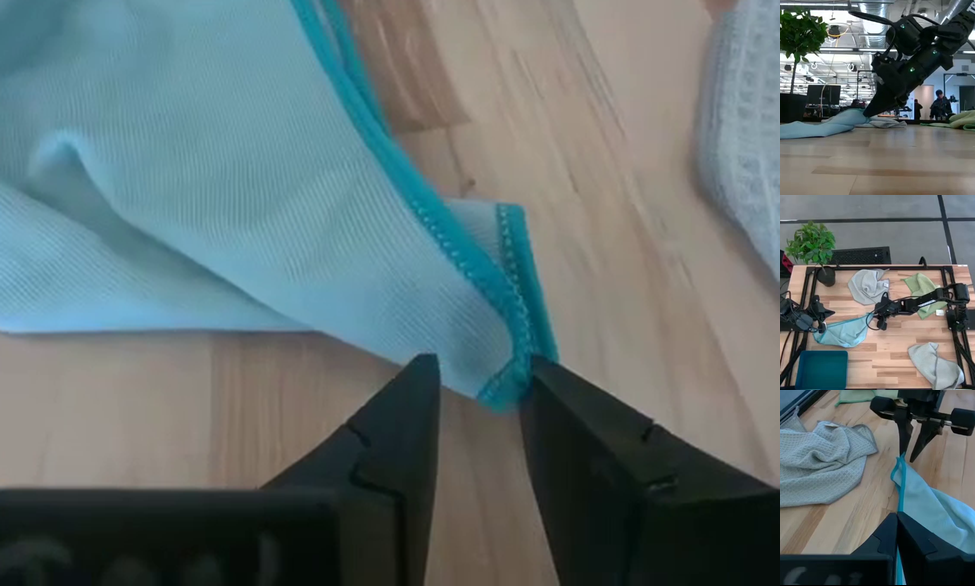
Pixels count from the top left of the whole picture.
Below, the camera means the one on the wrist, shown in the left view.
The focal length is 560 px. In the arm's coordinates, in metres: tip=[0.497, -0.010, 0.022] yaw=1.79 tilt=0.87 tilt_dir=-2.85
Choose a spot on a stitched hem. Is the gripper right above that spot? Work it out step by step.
Stitched hem: at (514, 293)
Spot straight below the gripper: (478, 390)
Gap right in the picture: about 0.008 m
Gap up in the picture: about 0.019 m
Picture right, in the arm's axes = (cos(yaw), sin(yaw)) = (cos(1.79), sin(1.79)) = (-0.217, 0.976)
Picture up, in the arm's axes = (-sin(yaw), cos(yaw)) = (-0.976, -0.217)
Move = gap right * picture right + gap up * picture up = 0.008 * (-0.217, 0.976) + 0.019 * (-0.976, -0.217) = (-0.020, 0.004) m
Target = tip + move = (0.497, -0.010) + (-0.020, 0.004) = (0.477, -0.006) m
Length of the move = sqrt((-0.020)^2 + 0.004^2) = 0.02040 m
Lined up (within 0.02 m)? 0.02040 >= 0.02, so no
